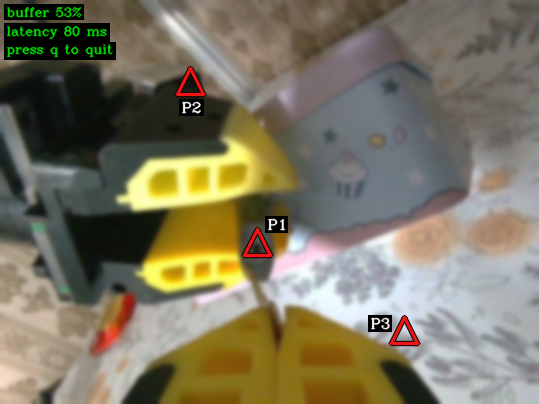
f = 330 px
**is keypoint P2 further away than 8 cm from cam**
Yep.

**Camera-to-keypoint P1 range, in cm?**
Approximately 11.7 cm.

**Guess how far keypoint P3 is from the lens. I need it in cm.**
Approximately 18.3 cm.

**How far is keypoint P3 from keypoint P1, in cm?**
Approximately 11.8 cm.

